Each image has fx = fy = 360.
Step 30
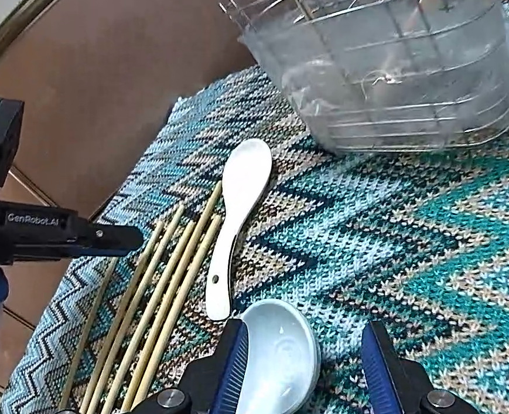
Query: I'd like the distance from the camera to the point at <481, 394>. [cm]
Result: 9.4 cm
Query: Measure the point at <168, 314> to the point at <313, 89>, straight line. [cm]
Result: 15.8 cm
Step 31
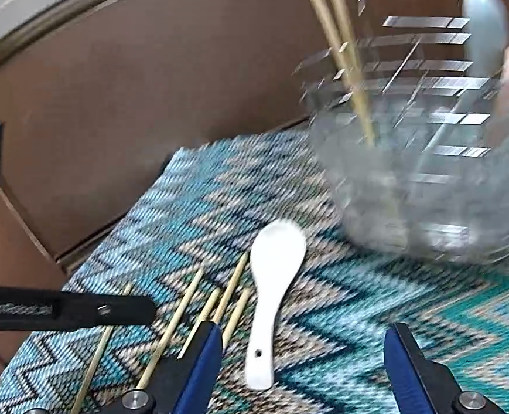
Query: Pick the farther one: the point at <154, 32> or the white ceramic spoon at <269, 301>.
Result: the point at <154, 32>
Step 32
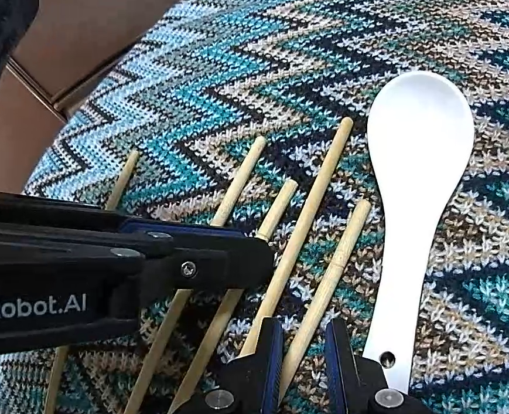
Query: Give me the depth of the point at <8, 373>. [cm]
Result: 17.2 cm
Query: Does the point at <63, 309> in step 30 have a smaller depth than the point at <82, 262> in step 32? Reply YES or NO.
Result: NO
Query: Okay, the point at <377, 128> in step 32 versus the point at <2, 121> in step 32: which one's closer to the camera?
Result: the point at <377, 128> in step 32
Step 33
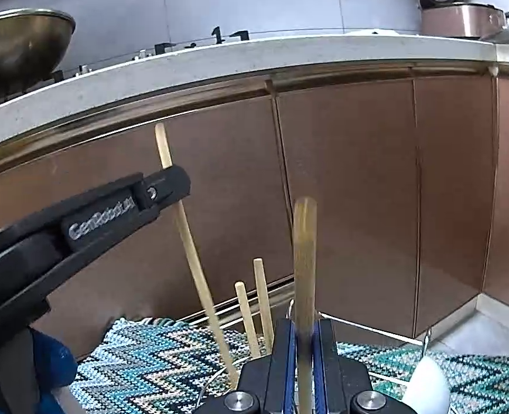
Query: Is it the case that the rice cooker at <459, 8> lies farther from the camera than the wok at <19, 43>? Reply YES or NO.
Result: YES
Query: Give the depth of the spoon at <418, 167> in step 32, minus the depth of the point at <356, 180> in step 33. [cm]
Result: -48.1 cm
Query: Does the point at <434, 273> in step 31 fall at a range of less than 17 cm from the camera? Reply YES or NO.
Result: NO
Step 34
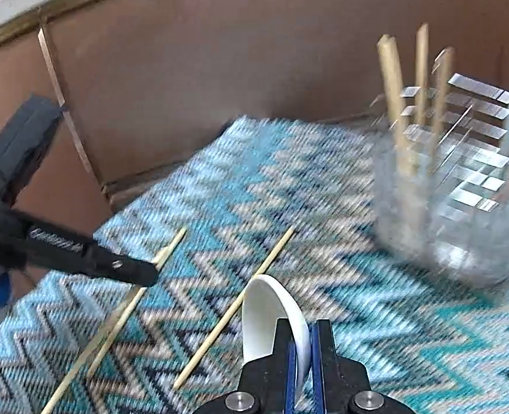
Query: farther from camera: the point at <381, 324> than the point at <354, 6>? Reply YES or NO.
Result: NO
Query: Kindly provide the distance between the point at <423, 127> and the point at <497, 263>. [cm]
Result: 13.2 cm
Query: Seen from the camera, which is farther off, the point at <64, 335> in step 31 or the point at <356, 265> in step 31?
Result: the point at <64, 335> in step 31
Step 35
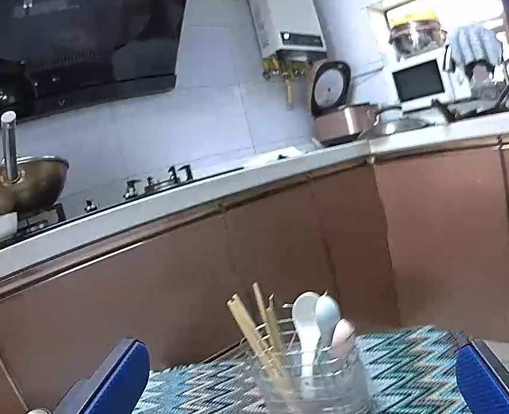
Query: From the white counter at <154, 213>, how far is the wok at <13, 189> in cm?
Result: 35.2 cm
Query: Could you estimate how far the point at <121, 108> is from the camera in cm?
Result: 125.2 cm
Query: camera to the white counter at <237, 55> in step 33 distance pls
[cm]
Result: 45.8 cm
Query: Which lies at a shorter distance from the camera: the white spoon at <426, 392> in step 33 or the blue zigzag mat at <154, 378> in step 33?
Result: the white spoon
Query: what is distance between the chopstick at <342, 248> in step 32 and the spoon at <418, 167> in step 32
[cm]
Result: 4.3 cm
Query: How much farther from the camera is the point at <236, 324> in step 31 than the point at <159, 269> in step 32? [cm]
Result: 15.8 cm
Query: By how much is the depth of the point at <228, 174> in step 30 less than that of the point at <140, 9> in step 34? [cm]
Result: 19.3 cm
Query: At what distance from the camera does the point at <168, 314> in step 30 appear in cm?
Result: 21.5 cm
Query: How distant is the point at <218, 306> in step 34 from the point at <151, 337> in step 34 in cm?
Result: 6.7 cm
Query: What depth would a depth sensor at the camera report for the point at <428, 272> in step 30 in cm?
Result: 13.9 cm
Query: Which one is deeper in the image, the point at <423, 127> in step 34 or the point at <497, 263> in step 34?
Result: the point at <423, 127> in step 34
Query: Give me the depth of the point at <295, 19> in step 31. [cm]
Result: 52.3 cm
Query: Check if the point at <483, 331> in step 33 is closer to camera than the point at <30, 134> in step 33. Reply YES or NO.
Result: NO
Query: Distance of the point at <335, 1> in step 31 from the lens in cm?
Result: 21.5 cm
